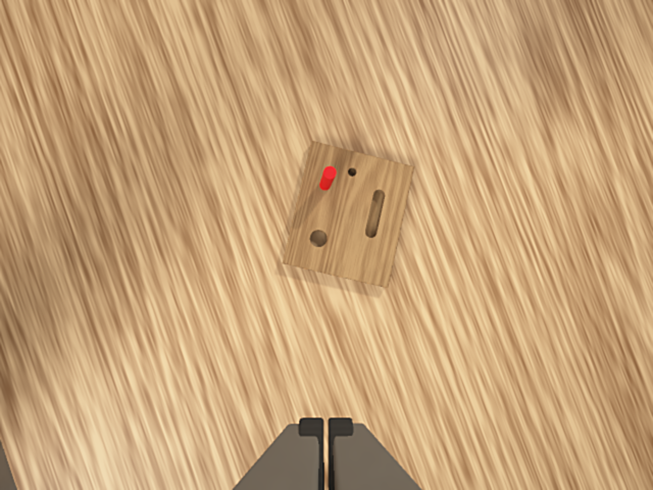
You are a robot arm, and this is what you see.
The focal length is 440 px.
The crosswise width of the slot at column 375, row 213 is 0.8 centimeters.
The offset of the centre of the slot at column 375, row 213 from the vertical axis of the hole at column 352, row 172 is 3.3 centimeters.
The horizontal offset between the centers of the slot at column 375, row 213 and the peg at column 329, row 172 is 4.1 centimeters.
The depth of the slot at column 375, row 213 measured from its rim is 0.9 centimeters.
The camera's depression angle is 84°.
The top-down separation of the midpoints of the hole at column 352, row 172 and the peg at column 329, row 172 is 2.1 centimeters.
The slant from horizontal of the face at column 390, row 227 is 0°.
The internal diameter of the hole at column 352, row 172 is 0.6 centimeters.
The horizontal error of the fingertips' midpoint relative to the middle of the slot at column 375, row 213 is 9.9 centimeters.
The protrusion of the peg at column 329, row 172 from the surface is 3.8 centimeters.
